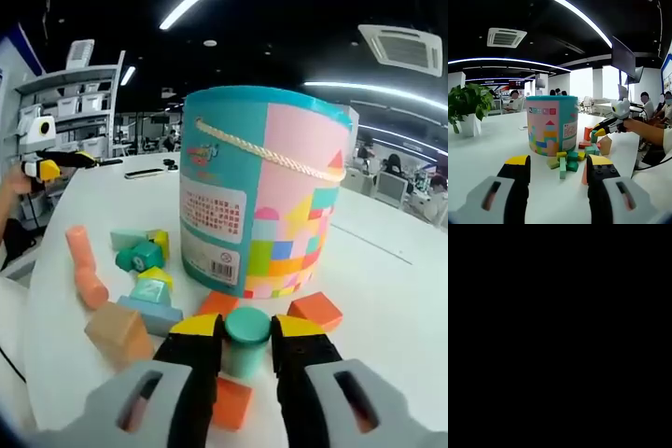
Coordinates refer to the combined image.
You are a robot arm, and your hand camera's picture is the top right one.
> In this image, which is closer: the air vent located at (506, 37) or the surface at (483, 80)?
The air vent located at (506, 37).
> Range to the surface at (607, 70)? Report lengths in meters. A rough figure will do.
About 4.40 meters.
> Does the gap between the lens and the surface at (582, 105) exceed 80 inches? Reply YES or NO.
YES.
